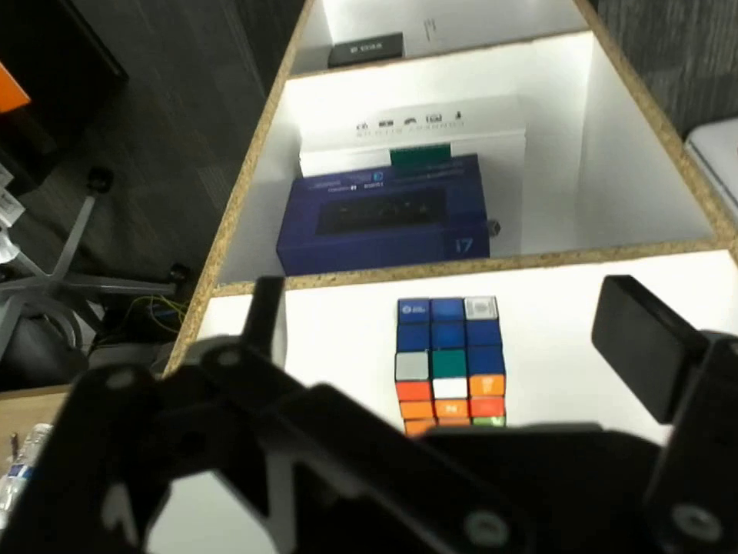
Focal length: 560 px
The depth of the point at (297, 387) is 9.9 cm.
The camera sees the point at (546, 462) at a depth of 8.9 cm.
The range from the camera to the point at (260, 426) is 9.5 cm.
The depth of the point at (207, 415) is 11.1 cm.
In the comparison between the point at (249, 362) and the point at (258, 316), the closer to the camera is the point at (249, 362).
The range from the camera to the point at (643, 379) is 14.0 cm.
The estimated distance from the point at (546, 462) to the point at (249, 362) is 5.7 cm.
The point at (297, 387) lies at a distance from the point at (260, 426) of about 0.9 cm.
